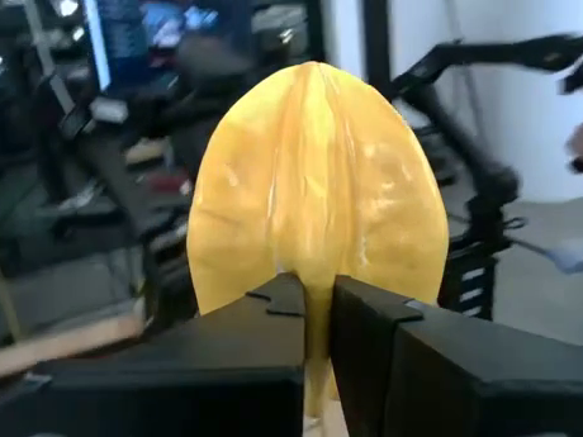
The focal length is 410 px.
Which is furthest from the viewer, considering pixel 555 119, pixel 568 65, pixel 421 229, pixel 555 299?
pixel 555 119

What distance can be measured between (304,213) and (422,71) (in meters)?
0.874

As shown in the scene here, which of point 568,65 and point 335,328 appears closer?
point 335,328

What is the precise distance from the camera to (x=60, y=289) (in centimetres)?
261.8

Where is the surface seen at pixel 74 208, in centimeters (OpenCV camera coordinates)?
(-53.8, -2.5, 100.0)

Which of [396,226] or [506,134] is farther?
[506,134]

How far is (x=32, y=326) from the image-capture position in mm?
2219

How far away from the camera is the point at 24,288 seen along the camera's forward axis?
2703 millimetres

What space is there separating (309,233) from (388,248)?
0.91 inches

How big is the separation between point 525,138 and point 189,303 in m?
3.282

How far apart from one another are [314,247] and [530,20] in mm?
3029

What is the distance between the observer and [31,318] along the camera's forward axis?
2.297 m

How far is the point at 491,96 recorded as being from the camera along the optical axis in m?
3.360

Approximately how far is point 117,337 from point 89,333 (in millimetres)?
66

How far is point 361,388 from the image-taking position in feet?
0.229

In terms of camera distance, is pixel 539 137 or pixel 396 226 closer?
pixel 396 226

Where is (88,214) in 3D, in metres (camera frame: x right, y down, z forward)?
(-0.491, -0.009, 0.977)

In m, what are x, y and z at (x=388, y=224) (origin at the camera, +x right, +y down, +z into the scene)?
(0.025, 0.002, 0.107)

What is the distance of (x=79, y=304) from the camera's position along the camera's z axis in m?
2.402

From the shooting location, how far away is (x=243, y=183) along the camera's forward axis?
0.109m

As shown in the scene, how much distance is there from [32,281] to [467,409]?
3.315 metres

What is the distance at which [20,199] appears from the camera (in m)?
2.859

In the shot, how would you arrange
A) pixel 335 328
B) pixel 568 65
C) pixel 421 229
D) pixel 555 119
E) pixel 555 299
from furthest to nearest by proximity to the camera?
pixel 555 119 → pixel 555 299 → pixel 568 65 → pixel 421 229 → pixel 335 328
